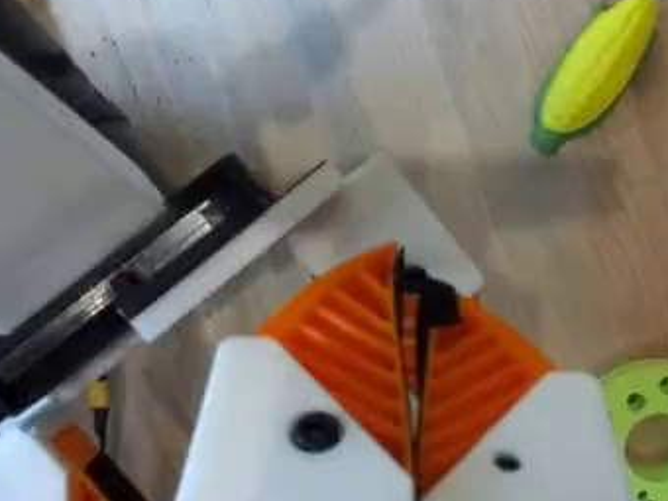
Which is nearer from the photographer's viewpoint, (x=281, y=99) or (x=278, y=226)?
(x=278, y=226)

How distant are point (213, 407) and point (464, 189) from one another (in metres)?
0.260

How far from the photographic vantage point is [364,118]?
15.01 inches

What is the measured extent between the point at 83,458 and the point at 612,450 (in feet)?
0.545

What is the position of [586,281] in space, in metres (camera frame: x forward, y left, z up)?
(0.380, -0.137, -0.017)

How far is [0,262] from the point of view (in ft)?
0.570

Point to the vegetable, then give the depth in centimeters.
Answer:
(594, 67), 33.8 centimeters

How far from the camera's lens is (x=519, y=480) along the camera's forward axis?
0.439ft

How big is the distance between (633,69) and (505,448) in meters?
0.264

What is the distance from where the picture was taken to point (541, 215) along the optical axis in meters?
0.378

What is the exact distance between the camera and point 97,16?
0.389 m

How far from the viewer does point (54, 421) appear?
0.771 feet

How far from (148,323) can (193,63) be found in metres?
0.219

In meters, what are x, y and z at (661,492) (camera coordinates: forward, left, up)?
(0.368, -0.174, -0.129)

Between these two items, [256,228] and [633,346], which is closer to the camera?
[256,228]

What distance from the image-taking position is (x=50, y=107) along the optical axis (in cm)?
15.5

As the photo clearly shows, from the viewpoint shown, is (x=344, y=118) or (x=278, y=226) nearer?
(x=278, y=226)

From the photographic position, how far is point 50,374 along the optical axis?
219 mm
